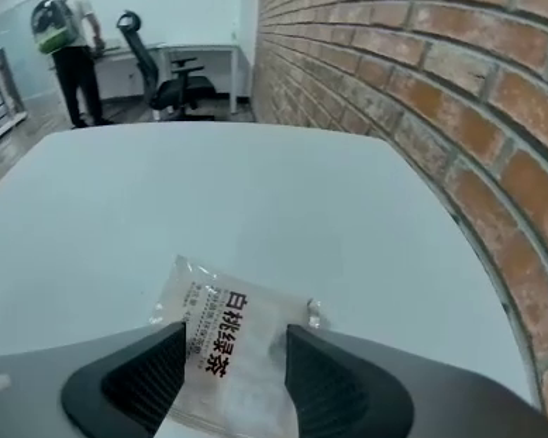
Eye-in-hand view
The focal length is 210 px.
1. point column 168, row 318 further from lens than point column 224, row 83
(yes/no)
no
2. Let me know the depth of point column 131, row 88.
about 2002 mm
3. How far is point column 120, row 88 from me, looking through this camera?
about 1957 mm
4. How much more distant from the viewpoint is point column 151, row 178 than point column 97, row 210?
about 38 mm
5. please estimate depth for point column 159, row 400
about 61 mm
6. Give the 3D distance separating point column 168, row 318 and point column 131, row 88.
about 3020 mm
